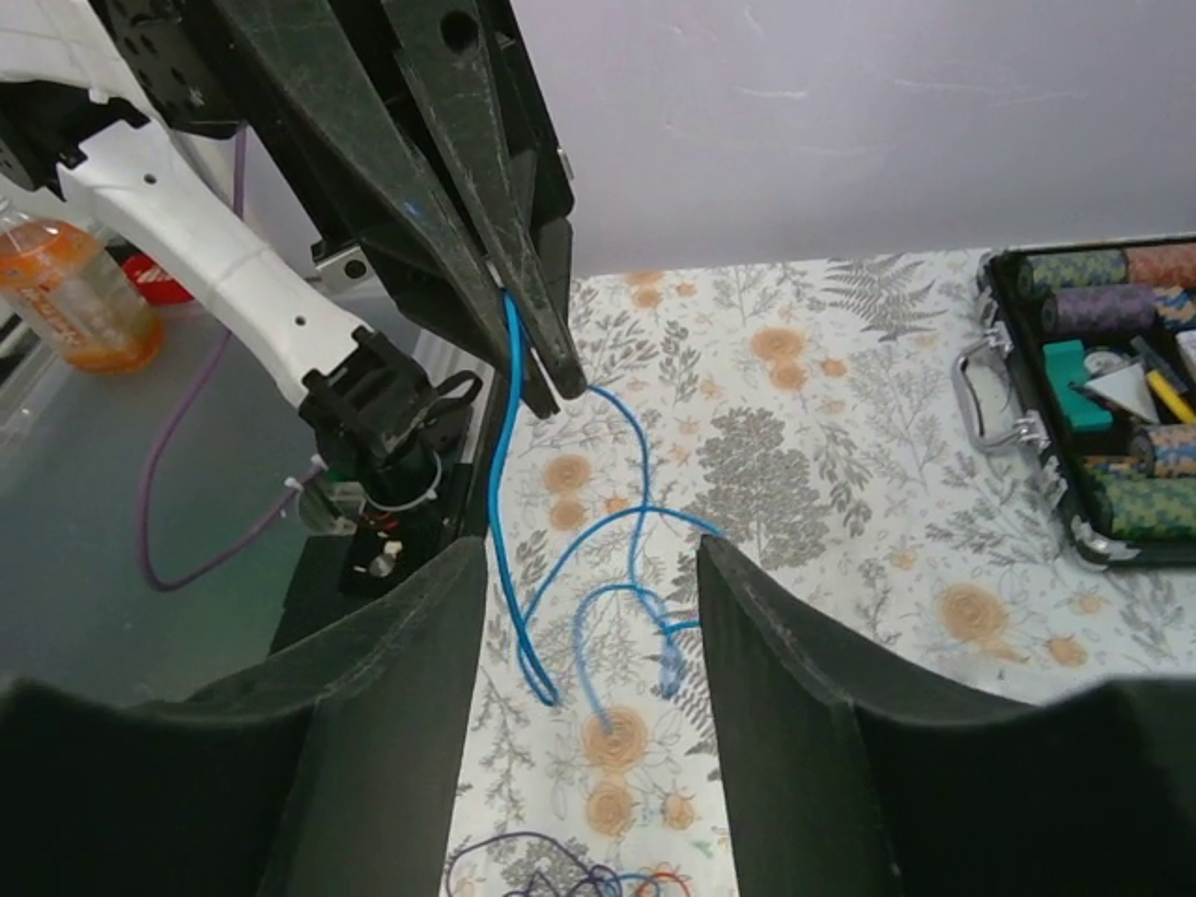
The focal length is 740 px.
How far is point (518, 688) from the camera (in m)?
0.482
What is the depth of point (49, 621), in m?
0.584
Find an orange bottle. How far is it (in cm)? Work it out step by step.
Location: (75, 290)
Edges: (36, 330), (109, 254)
Apparent span = sqrt((109 - 36)^2 + (330 - 254)^2) = 105 px
Real span: about 10.1 cm
Depth = focal length * real span / apparent span = 740 * 10.1 / 105 = 71.2 cm
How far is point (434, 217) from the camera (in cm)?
15.5
